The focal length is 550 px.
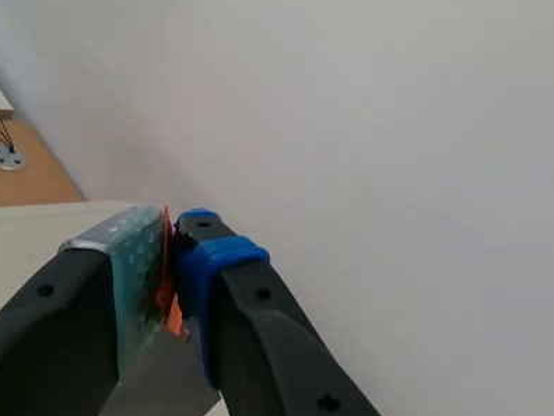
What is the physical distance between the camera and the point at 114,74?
3.024 ft

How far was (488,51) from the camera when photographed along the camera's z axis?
1.912 feet

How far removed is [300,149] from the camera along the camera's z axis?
28.54 inches

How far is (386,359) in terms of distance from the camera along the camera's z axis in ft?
2.225

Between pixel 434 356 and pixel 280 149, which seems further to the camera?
pixel 280 149

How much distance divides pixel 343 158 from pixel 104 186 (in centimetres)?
48.2

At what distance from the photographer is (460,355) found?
0.626 metres

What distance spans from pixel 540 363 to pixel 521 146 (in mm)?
223

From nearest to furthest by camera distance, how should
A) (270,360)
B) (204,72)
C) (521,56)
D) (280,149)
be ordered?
(270,360) < (521,56) < (280,149) < (204,72)

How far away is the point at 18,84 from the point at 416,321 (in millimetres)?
916

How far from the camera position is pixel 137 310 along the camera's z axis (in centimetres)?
11.2

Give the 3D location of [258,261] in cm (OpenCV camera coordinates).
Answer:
(-0.4, 1.0, 10.3)

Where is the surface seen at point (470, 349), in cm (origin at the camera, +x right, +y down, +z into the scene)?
(21.2, 15.6, 62.0)

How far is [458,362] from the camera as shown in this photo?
0.629 m

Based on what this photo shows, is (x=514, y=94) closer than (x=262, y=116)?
Yes

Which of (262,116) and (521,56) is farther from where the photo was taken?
(262,116)

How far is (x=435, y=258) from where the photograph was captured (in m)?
0.634

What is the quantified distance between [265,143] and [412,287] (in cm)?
27.1

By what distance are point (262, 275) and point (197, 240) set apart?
0.060 ft

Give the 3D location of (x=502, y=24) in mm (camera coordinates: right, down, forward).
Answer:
(226, -184, 572)

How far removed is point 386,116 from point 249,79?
210 mm

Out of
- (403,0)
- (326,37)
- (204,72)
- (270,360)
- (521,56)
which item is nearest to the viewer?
(270,360)

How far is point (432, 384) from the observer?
647 mm
